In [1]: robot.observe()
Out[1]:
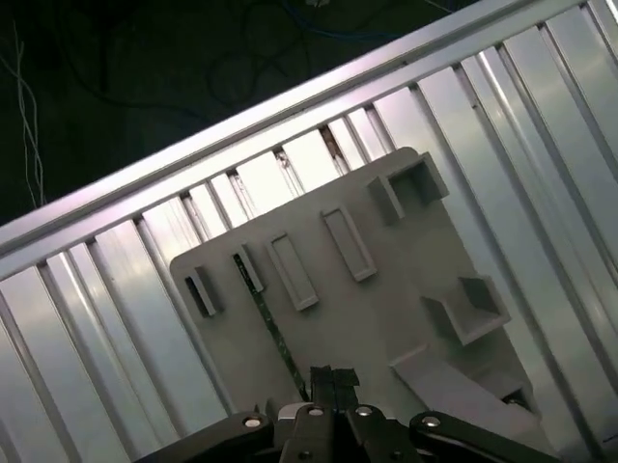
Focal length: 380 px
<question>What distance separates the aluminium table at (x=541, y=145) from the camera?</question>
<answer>30.4 cm</answer>
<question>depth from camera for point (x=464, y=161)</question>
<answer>30.2 cm</answer>
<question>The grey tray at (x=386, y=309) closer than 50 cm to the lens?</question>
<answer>yep</answer>
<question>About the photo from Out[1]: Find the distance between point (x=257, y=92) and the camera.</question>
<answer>112.9 cm</answer>
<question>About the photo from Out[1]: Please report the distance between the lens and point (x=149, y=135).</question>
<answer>111.2 cm</answer>
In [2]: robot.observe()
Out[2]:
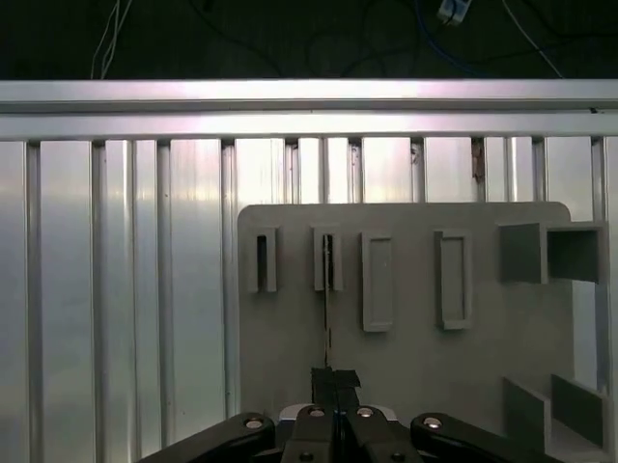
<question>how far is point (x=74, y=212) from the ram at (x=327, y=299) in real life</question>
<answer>16.4 cm</answer>
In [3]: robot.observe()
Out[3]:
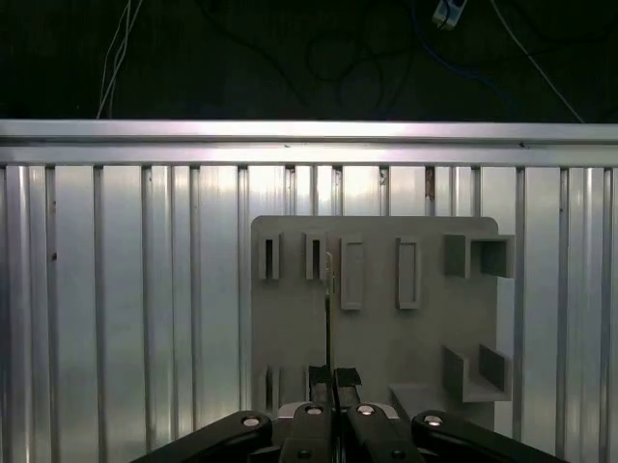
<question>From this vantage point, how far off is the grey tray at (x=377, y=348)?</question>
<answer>31.9 cm</answer>
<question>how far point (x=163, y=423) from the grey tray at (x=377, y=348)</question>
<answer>19.2 cm</answer>
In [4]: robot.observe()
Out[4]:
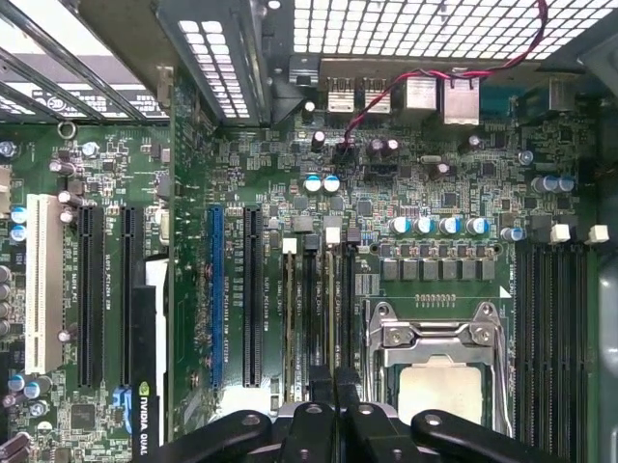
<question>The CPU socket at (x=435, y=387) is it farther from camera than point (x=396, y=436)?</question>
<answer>yep</answer>
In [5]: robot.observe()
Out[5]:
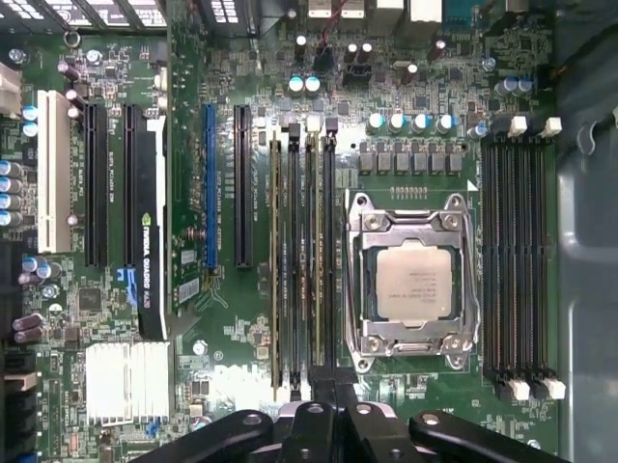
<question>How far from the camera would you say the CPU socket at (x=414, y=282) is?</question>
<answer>21.6 cm</answer>
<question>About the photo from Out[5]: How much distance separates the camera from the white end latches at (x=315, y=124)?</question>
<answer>20.2 cm</answer>
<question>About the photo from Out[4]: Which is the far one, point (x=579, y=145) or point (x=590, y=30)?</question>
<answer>point (x=579, y=145)</answer>
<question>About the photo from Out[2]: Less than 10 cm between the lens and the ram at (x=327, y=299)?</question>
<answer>nope</answer>
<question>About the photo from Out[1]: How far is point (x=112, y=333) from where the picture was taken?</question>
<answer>28.8 cm</answer>
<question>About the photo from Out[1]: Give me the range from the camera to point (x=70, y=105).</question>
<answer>110.9 cm</answer>
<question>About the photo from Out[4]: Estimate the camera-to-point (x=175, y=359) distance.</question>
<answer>12.9 cm</answer>
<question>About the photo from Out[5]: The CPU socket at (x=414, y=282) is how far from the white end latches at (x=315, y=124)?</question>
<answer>10.3 cm</answer>
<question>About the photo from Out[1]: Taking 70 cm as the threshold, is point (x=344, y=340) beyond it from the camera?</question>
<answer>nope</answer>
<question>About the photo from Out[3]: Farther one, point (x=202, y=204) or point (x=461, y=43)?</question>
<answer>point (x=461, y=43)</answer>
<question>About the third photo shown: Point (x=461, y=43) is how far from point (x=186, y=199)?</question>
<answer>116.3 cm</answer>
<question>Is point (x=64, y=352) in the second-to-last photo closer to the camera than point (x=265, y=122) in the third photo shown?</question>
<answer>yep</answer>
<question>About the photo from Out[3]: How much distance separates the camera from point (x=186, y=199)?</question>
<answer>32.0 cm</answer>
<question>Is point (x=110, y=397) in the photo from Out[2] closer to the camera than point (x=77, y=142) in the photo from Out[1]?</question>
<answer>yep</answer>
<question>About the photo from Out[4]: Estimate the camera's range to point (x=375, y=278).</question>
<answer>20.1 cm</answer>
